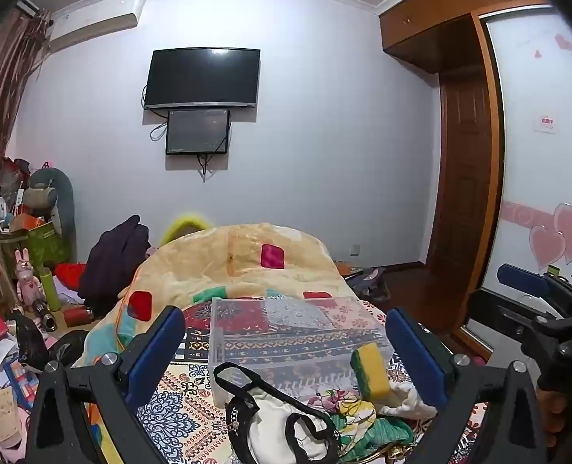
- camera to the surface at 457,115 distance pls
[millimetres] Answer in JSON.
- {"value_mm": 1614}
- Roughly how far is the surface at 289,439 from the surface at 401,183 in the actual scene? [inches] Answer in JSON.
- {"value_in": 84.2}
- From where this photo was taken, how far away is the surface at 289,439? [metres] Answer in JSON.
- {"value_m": 0.167}
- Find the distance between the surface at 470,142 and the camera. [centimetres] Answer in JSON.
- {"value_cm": 152.4}
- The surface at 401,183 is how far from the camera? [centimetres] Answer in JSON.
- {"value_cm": 193.8}
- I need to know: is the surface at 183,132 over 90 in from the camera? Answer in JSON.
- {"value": false}
